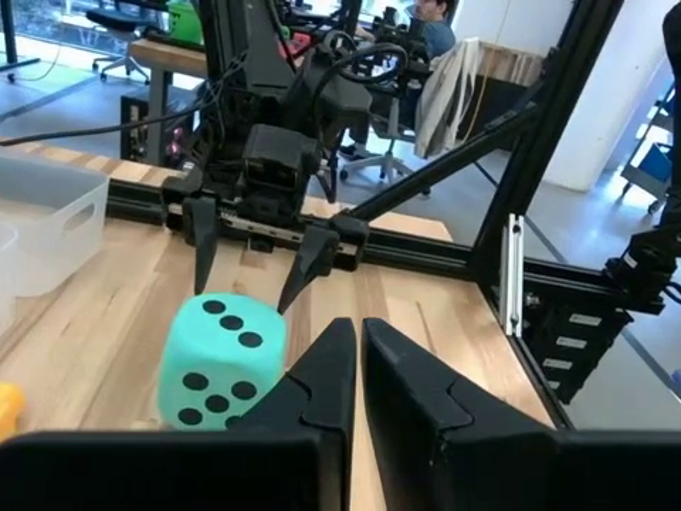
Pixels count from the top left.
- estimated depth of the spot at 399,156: 3450 mm
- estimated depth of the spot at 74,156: 691 mm
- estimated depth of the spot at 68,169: 509 mm
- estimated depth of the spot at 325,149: 418 mm
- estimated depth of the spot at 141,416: 332 mm
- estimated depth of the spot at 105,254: 496 mm
